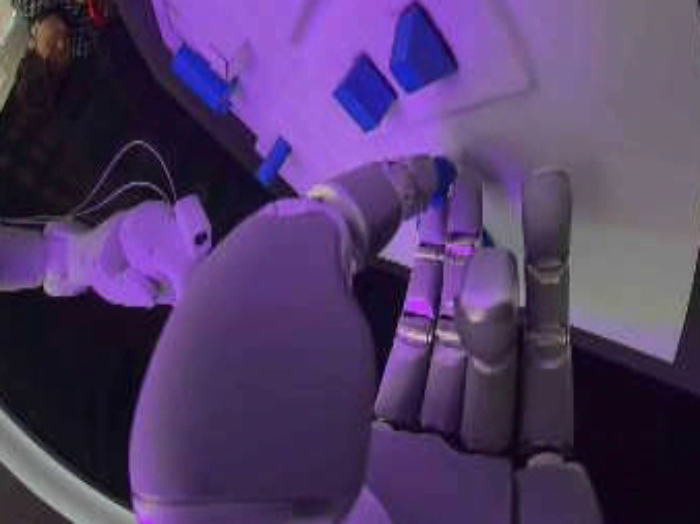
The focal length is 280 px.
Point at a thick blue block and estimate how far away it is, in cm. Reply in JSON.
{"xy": [421, 56], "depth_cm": 7.6}
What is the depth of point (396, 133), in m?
0.141
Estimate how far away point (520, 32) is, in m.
0.064
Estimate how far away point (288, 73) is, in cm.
16.0
